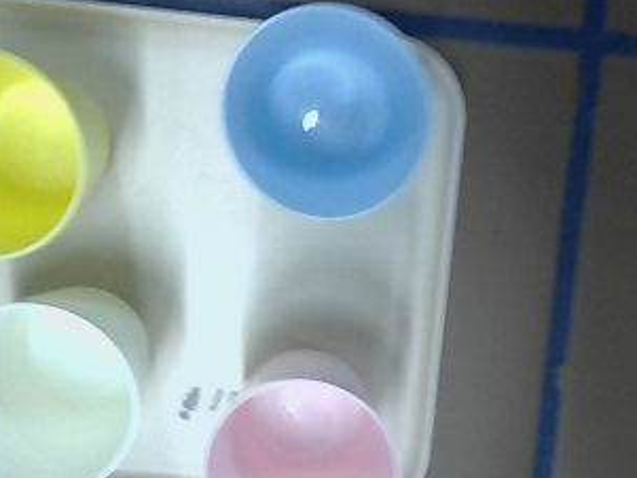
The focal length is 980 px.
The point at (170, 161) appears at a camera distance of 43.9 centimetres.
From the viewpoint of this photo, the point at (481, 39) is 43.0 centimetres away.
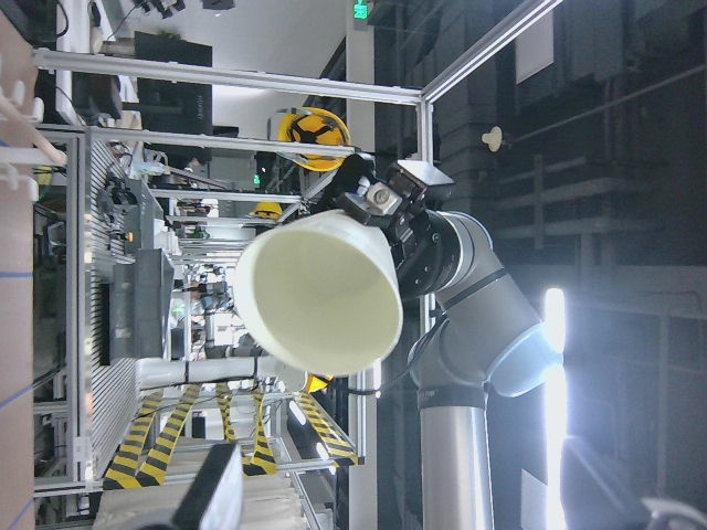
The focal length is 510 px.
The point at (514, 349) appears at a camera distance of 47.4 centimetres.
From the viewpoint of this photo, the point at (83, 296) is 161.0 centimetres away.
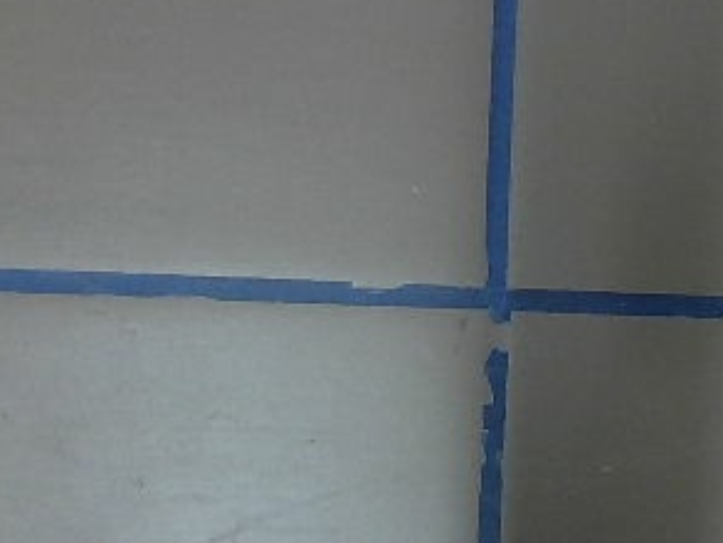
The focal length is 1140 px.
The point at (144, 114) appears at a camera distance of 50.5 centimetres.
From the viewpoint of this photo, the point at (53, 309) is 51.1 centimetres away.
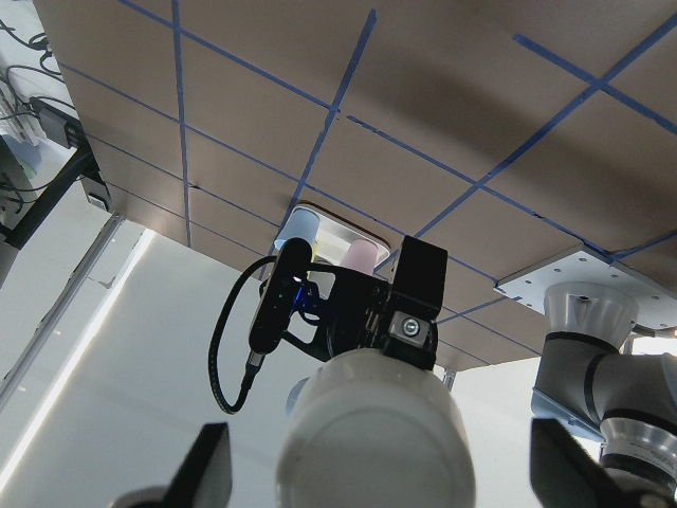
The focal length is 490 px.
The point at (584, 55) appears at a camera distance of 48.2 centimetres.
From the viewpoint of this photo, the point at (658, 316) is 83.3 centimetres away.
